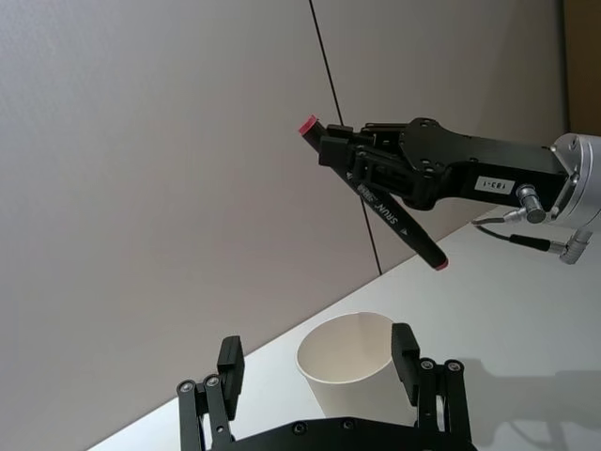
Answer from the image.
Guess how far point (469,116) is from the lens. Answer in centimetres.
Looks like 66 centimetres.
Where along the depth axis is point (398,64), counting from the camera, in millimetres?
Maybe 571 millimetres.
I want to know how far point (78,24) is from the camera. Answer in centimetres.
Its depth is about 37 centimetres.
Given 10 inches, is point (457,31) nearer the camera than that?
Nope.
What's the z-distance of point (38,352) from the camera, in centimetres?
Approximately 38 centimetres.
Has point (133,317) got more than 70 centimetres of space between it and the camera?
Nope.
